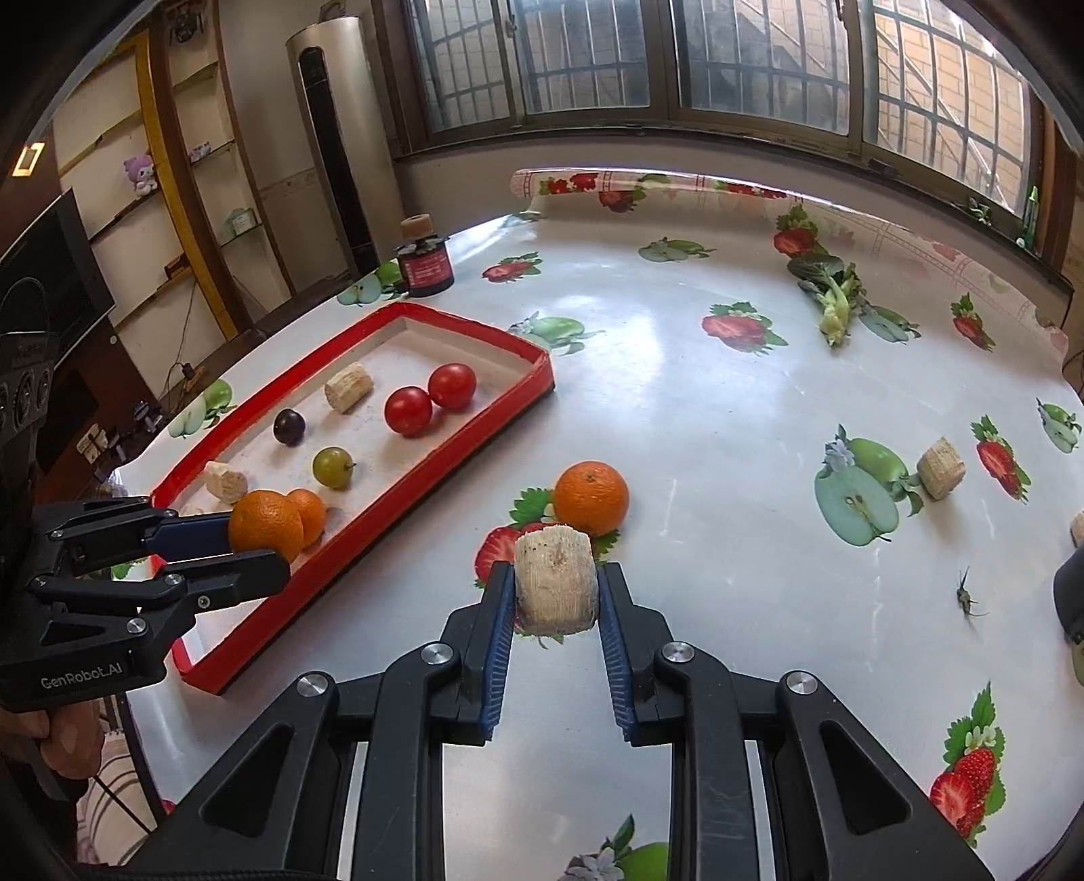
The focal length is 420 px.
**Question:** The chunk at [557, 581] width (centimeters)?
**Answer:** 2.2 cm.

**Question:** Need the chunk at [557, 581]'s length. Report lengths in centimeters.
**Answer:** 3.3 cm.

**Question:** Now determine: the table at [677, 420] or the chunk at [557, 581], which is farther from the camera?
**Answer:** The table.

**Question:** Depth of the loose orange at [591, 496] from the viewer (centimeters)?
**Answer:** 18.4 cm.

